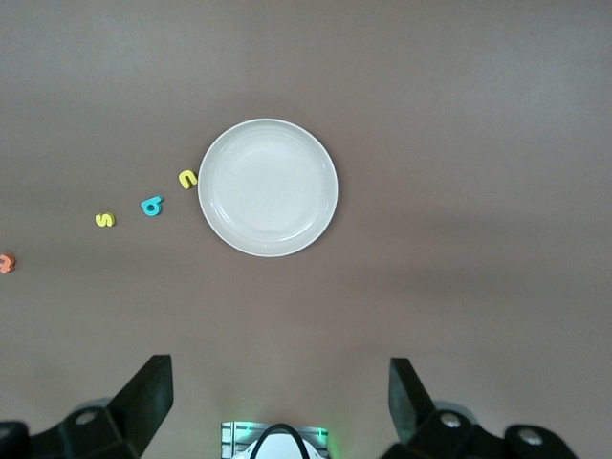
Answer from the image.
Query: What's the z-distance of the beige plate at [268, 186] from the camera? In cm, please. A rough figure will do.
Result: About 55 cm from the camera.
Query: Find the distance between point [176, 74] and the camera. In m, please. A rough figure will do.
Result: Roughly 0.50 m.
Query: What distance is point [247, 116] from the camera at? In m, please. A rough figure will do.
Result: Point [247, 116] sits about 0.52 m away.
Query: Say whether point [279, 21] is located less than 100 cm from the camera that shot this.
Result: yes
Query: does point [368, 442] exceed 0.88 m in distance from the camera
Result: no
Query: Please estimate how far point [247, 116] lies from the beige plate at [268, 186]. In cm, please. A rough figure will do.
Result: Around 10 cm.
